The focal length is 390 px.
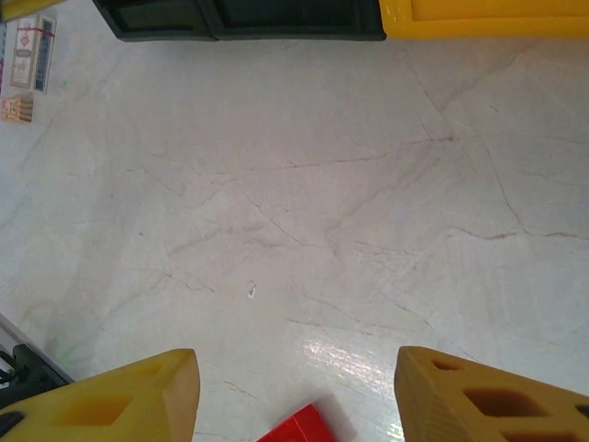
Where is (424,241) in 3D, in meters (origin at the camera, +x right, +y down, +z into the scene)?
(0.068, 0.011, 0.206)

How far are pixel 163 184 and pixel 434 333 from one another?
0.791ft

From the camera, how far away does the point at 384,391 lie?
0.216 meters

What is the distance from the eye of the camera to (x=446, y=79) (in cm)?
20.1

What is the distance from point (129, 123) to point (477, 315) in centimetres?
33.0

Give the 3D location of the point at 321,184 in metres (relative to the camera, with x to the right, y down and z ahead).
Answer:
(0.017, -0.023, 0.242)

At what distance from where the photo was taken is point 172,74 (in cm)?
32.8

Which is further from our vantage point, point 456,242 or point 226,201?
point 226,201

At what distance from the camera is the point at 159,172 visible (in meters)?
0.335

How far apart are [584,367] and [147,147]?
33.5 cm

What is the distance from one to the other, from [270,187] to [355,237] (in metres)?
0.071

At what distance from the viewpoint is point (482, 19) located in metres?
0.161

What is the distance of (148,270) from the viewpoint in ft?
1.116

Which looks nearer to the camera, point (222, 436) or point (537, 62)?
point (537, 62)

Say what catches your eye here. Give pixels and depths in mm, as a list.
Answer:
- red-and-white card (30, 51): 449 mm

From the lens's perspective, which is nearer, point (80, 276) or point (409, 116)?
point (409, 116)

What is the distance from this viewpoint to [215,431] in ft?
0.950

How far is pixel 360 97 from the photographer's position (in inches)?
8.99
